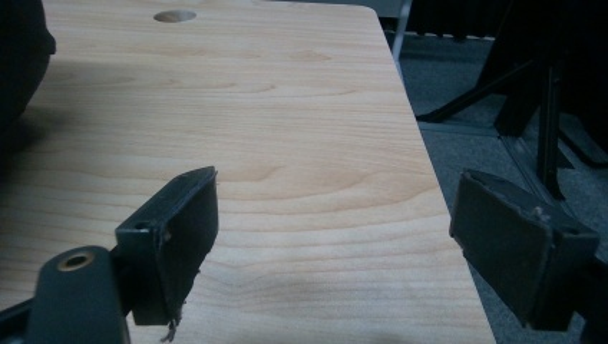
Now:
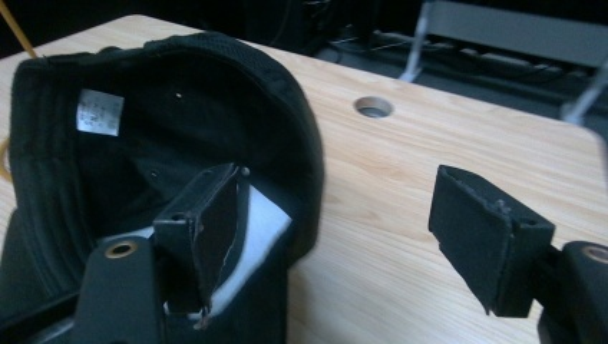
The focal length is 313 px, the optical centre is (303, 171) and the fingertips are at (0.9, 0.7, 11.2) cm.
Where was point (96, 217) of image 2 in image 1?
out of view
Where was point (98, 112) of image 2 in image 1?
out of view
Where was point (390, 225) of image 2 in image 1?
[192, 84]
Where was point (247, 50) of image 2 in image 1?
out of view
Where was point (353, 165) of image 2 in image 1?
[151, 54]
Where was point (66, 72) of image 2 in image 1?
out of view
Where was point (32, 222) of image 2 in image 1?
out of view
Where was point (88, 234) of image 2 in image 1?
out of view
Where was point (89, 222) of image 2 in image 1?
out of view
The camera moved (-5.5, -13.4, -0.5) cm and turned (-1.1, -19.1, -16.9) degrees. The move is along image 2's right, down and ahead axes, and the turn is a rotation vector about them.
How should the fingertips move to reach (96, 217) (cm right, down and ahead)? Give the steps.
Same point in image 1: out of view, so can't triangulate
Depth: about 22.5 cm
Right of the camera = (x - centre x) * depth / focal length = (96 - 303) * 22.5 / 313 = -14.9 cm
Down from the camera = (y - centre y) * depth / focal length = (217 - 171) * 22.5 / 313 = 3.3 cm
From the fingertips = (right, down, depth) - fingertips = (-14.9, 3.3, 22.5) - (0.9, 0.7, 11.2) = (-15.8, 2.6, 11.3) cm
Is that point where the fingertips would close? no
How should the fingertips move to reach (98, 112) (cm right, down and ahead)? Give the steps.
Same point in image 1: out of view, so can't triangulate
Depth: about 22.9 cm
Right of the camera: about -15.2 cm
Down from the camera: about -4.4 cm
From the fingertips = (right, down, depth) - fingertips = (-15.2, -4.4, 22.9) - (0.9, 0.7, 11.2) = (-16.1, -5.1, 11.7) cm
Is that point where the fingertips would close? no
